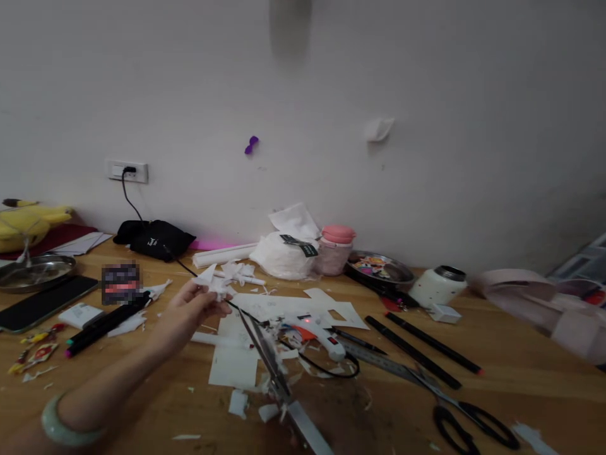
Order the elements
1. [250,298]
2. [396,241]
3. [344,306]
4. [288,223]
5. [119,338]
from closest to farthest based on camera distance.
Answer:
[119,338], [250,298], [344,306], [288,223], [396,241]

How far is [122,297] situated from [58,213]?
38.4 cm

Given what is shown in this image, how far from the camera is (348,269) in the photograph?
2.182ft

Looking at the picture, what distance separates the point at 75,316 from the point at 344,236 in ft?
1.970

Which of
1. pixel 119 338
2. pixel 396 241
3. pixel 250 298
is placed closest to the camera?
pixel 119 338

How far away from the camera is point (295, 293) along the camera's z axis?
494 millimetres

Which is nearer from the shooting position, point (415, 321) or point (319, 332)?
point (319, 332)

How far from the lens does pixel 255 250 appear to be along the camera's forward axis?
1.822 ft

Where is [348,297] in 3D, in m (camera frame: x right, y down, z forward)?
(0.103, 0.225, 0.544)

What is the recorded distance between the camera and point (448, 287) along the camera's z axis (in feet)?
1.826

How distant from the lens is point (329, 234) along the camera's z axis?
22.71 inches

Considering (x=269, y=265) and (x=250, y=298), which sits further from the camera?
(x=269, y=265)

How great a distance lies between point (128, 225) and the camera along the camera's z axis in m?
0.439

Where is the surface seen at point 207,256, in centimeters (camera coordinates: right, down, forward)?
(-25.4, 10.5, 49.4)

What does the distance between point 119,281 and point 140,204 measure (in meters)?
0.301

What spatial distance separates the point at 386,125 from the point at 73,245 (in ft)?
2.926

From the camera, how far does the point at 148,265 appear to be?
0.430 meters

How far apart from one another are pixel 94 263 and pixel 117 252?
0.067 m

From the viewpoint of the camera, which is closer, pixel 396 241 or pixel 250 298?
pixel 250 298

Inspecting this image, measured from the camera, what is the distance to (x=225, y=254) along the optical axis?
20.32 inches

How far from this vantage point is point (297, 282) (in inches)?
21.08

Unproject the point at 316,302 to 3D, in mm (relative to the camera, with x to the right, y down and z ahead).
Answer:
(26, 225, 486)

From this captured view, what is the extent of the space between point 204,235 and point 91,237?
35.0 centimetres
